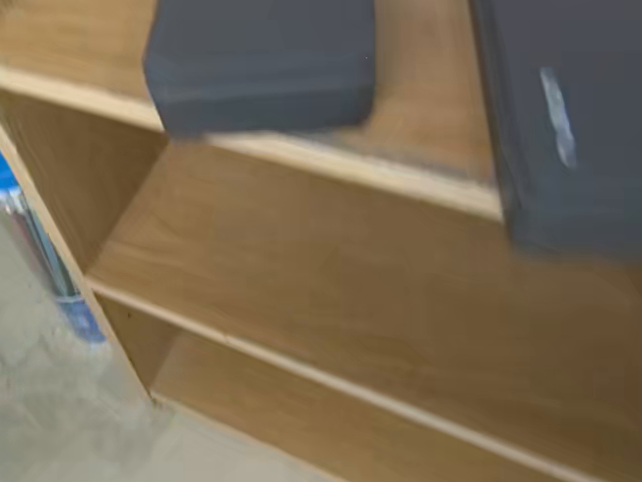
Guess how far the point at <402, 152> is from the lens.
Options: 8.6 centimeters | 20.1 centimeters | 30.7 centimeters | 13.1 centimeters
20.1 centimeters
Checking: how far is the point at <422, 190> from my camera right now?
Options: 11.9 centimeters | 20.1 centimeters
20.1 centimeters
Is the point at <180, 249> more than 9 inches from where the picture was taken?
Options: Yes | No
Yes
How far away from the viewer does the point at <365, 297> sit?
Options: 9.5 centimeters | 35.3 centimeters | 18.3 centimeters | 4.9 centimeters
35.3 centimeters
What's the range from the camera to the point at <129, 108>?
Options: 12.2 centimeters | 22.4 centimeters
22.4 centimeters
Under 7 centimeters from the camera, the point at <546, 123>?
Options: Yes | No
No
